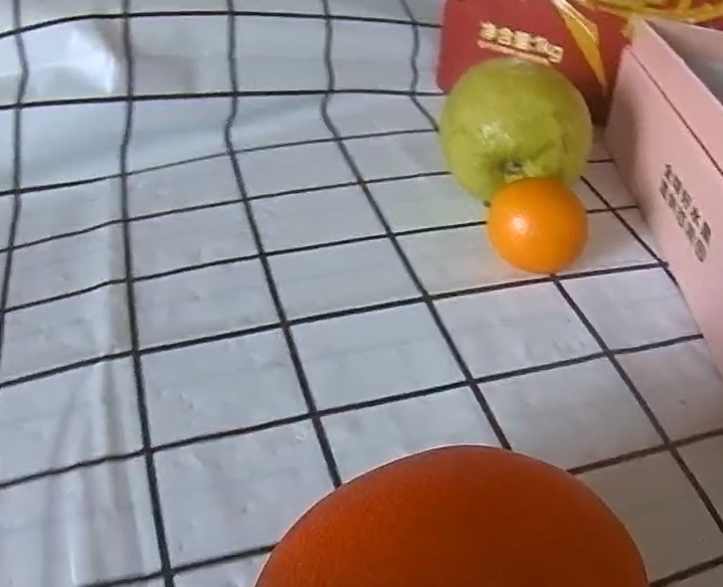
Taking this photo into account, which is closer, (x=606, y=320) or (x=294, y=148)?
(x=606, y=320)

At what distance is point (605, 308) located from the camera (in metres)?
0.244

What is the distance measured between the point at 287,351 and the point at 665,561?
12.3cm

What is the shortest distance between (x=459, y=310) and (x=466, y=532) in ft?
0.475

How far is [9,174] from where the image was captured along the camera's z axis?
28.6 centimetres

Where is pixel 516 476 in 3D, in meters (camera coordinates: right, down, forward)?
(0.023, 0.027, 0.108)

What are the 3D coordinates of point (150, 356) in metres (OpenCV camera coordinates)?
(-0.064, 0.017, 0.223)

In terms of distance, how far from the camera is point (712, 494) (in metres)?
0.185

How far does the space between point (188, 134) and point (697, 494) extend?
0.245m

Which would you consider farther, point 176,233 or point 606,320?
point 176,233

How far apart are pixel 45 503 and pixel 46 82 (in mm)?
183

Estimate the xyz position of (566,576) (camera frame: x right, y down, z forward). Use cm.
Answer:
(2.9, 3.9, 9.7)

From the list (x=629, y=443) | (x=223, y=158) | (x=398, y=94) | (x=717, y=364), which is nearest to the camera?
(x=629, y=443)

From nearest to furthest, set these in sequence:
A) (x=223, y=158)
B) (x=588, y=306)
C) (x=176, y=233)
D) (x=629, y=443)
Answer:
(x=629, y=443)
(x=588, y=306)
(x=176, y=233)
(x=223, y=158)

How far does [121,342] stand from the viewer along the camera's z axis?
22.8 centimetres

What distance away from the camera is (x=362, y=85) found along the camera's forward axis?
0.352 m

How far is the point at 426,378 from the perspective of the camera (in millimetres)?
217

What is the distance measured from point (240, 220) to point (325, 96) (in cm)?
9.5

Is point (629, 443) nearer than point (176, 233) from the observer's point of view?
Yes

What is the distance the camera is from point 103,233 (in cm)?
27.3

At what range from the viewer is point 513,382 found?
0.710 ft

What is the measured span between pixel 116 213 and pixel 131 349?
0.263ft

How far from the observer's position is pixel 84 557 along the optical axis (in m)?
0.168
